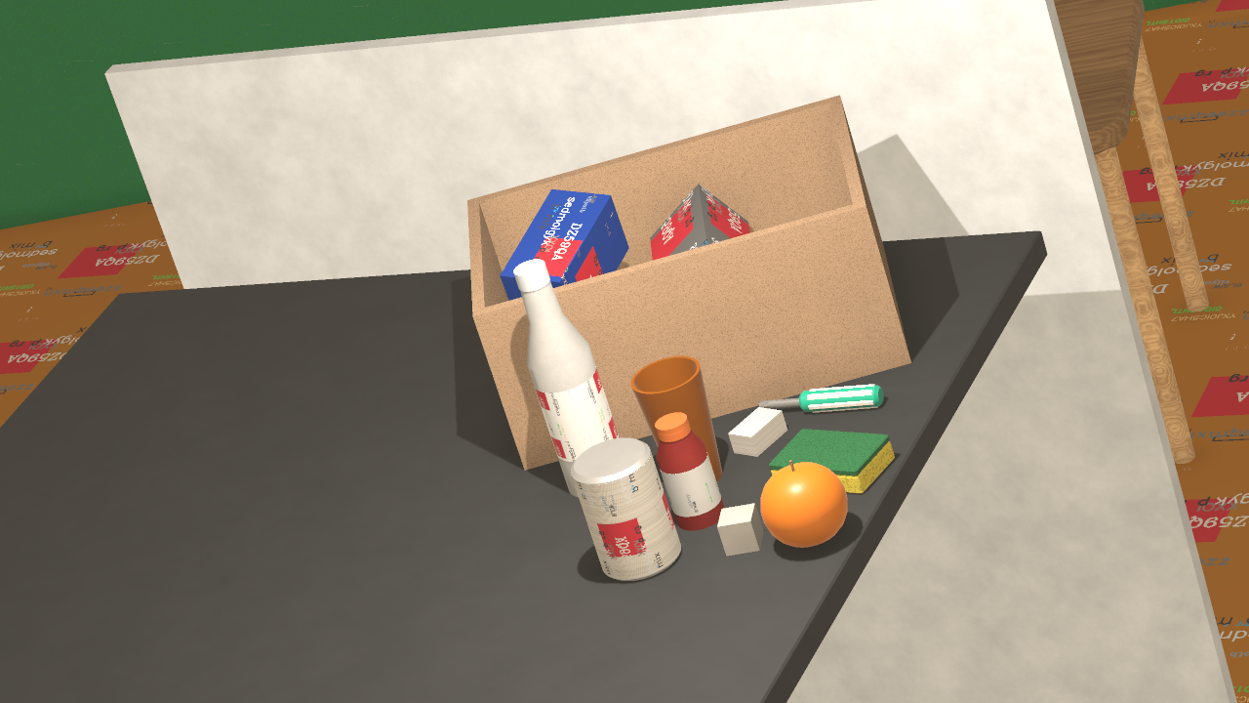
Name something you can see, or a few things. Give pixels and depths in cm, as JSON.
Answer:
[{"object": "block", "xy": [741, 529], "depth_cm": 400.9}, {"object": "screwdriver", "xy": [832, 398], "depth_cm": 419.3}]

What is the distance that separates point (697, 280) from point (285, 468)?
0.49m

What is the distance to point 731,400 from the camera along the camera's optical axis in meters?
4.25

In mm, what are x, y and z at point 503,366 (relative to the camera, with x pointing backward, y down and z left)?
(-4226, 14, 114)

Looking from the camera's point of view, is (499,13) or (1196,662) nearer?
(1196,662)

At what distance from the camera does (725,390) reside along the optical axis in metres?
4.25

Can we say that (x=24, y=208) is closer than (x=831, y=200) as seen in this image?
No

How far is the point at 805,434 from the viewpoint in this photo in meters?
4.13

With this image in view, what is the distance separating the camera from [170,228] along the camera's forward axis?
16.396 feet

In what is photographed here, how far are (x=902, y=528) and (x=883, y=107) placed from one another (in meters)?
0.52

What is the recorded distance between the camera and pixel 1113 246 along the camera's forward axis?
179.53 inches

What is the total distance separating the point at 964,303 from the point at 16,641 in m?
0.96

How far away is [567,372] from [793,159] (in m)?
0.42

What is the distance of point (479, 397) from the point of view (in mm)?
4435

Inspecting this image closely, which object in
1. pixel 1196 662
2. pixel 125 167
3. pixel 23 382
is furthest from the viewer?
pixel 125 167

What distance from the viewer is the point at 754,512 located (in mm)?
4024

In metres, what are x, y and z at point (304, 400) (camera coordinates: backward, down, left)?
(-4.539, 0.050, 0.322)

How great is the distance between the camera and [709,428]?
4.13 m
